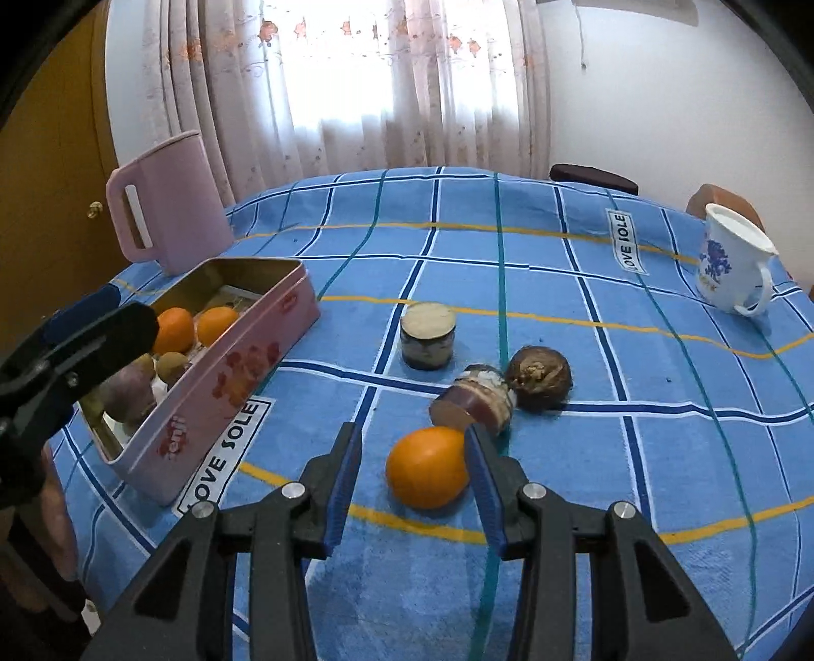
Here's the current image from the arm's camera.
Input: Were the photo reflected across its vertical midline, where would the pink plastic jug end up, left or right?
Output: right
Input: If the dark shrivelled fruit near (538, 372) were moved slightly rightward in the frame, would it get farther from the pink plastic jug in the image?
Output: yes
Input: Suppose a laser rangefinder on the camera measures both. Which reflection returns later, the dark shrivelled fruit near (538, 372) or the pink plastic jug?
Output: the pink plastic jug
Input: Rebuilding this photo as paper cutout layers, should the pink plastic jug be placed in front of the dark shrivelled fruit near (538, 372)?
Output: no
